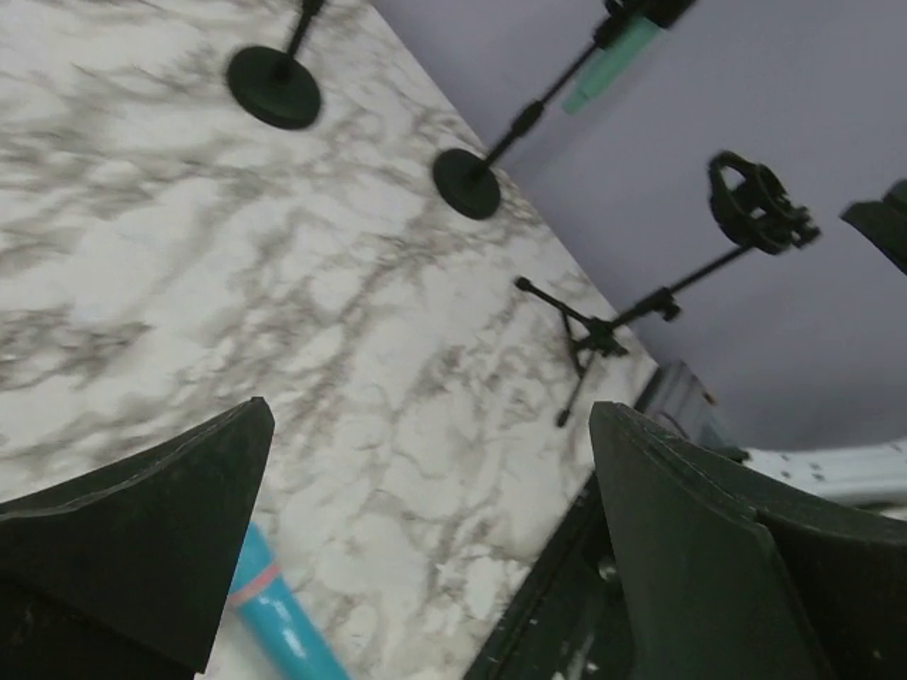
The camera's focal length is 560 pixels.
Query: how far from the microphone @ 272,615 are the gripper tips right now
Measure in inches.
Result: about 11.3 inches
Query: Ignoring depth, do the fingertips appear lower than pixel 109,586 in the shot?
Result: no
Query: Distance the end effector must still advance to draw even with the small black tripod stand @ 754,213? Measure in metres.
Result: about 0.286 metres
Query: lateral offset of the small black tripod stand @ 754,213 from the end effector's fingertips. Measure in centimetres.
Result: 24.6 centimetres right
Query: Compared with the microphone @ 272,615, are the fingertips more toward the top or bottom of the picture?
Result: top
